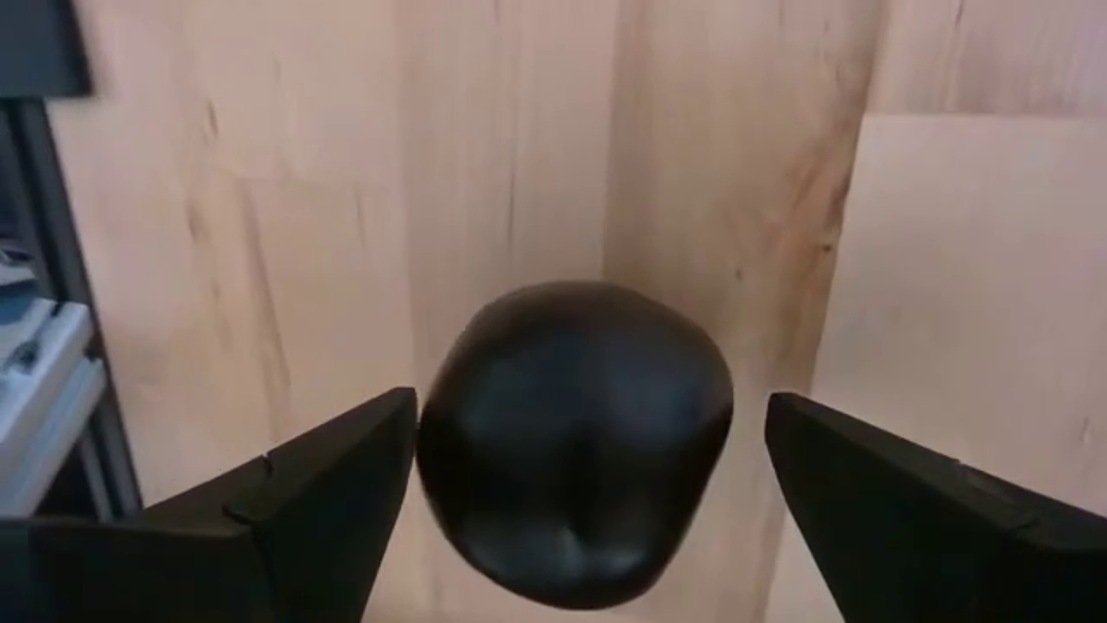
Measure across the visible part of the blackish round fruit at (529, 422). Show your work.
Real size ≈ 5.1 cm
Opposite edges: (434, 382), (701, 496)
Apparent size = √((701 - 434)² + (496 - 382)²) = 290 px
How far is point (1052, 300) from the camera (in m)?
0.100
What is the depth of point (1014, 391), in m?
0.106
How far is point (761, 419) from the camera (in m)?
0.121
